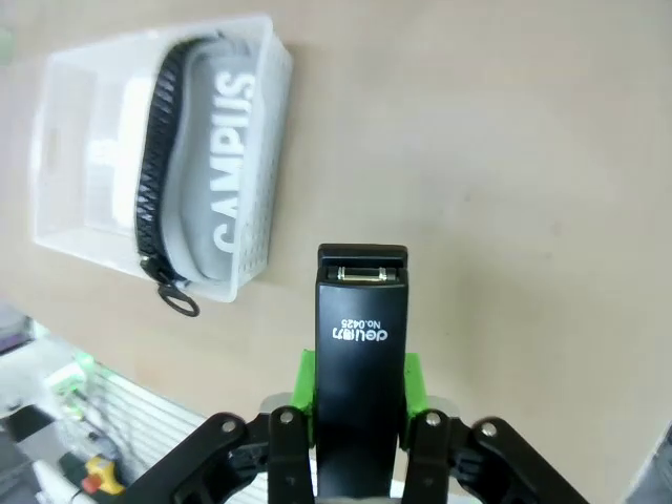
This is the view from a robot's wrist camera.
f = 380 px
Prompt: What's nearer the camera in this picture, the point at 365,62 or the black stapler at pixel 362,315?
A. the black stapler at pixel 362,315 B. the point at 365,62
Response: A

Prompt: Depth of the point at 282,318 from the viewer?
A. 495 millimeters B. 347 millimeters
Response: B

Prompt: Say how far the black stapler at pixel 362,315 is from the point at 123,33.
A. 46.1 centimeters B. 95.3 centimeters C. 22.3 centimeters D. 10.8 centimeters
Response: A

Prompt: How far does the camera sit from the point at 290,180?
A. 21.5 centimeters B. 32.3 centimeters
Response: B

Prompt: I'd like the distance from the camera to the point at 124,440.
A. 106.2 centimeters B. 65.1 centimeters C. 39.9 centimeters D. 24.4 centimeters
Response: B

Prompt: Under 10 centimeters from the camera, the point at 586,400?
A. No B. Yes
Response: A

